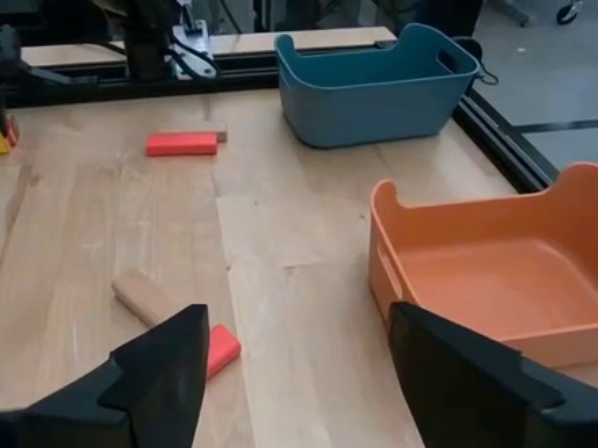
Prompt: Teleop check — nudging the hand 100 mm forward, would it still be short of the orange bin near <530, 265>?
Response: yes

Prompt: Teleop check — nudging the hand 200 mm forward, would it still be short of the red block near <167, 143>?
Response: yes

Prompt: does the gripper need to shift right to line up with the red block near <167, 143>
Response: no

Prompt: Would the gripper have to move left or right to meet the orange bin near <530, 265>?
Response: right

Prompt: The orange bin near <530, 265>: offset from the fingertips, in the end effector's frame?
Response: right by 215 mm; down by 87 mm; forward by 240 mm

